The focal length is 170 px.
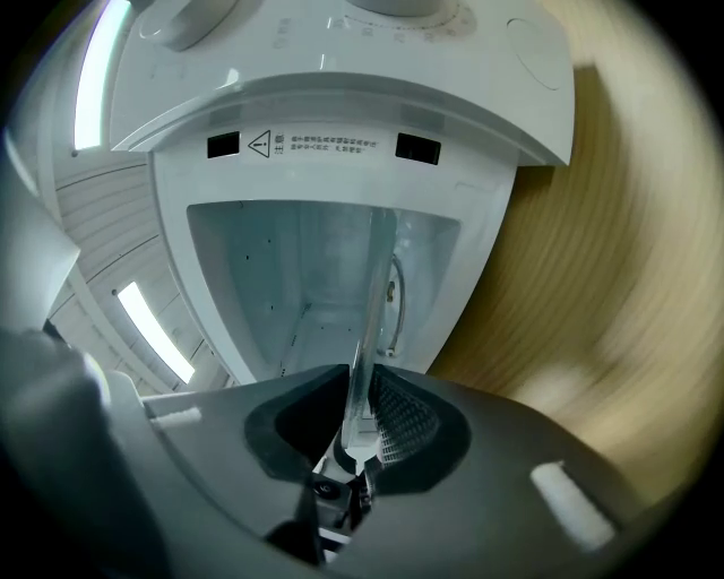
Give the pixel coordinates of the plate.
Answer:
[372, 307]

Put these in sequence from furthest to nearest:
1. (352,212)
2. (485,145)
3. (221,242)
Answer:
(352,212) > (221,242) > (485,145)

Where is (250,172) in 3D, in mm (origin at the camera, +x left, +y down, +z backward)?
(58, -59, -69)

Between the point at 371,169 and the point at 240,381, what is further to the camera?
the point at 240,381

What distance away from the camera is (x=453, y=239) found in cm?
10.2

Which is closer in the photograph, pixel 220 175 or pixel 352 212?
pixel 220 175

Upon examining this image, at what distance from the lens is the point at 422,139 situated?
0.065 metres

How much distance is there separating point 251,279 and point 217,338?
7.4 centimetres

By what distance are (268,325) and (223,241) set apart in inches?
5.99

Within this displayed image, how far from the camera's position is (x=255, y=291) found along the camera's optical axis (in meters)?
0.187

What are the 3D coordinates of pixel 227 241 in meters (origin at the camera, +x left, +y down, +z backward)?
(0.116, -0.039, -0.122)

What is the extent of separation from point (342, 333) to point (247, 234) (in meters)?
0.296

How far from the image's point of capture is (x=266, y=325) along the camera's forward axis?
0.223 meters

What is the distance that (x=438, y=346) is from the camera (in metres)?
0.150

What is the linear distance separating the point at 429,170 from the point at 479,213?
0.040 m

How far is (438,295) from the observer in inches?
4.72

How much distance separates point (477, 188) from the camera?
77 mm

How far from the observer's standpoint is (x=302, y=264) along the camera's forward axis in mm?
369
